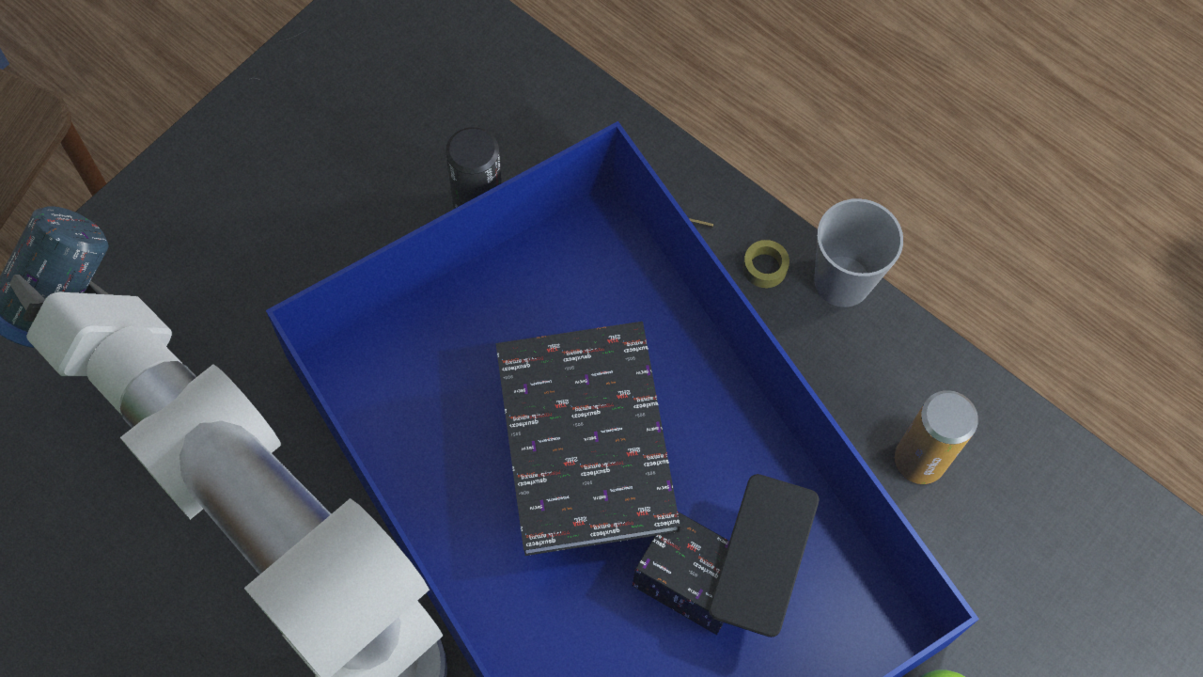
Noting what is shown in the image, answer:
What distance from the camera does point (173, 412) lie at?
1.300 meters

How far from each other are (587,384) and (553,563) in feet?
0.587

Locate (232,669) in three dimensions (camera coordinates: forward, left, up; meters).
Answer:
(1.451, 0.350, -0.314)

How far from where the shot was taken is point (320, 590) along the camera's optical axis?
42.89 inches

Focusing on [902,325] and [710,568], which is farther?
[902,325]

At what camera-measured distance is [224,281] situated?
1606 millimetres

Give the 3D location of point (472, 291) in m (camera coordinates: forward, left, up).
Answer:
(1.605, 0.136, 0.049)

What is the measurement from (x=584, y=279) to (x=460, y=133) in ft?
0.678

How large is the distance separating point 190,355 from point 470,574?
1.221 ft

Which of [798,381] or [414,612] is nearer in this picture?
[414,612]

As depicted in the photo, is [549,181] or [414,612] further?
[549,181]

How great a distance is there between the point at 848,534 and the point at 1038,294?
3.890 ft

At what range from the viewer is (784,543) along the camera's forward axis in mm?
1415

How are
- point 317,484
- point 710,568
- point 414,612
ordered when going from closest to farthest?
1. point 414,612
2. point 710,568
3. point 317,484

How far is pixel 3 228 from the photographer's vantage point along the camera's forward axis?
2560 mm

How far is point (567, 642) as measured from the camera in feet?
4.809

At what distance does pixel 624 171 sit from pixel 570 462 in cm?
33.3

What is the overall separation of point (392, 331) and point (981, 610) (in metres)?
0.654

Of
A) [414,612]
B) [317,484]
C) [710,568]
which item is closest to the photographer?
[414,612]

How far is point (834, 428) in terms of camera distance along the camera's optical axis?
1434mm

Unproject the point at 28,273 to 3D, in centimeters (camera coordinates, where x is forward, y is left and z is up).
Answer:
(139.1, 52.1, 5.9)

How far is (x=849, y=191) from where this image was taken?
2628mm

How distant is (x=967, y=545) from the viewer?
4.973 ft
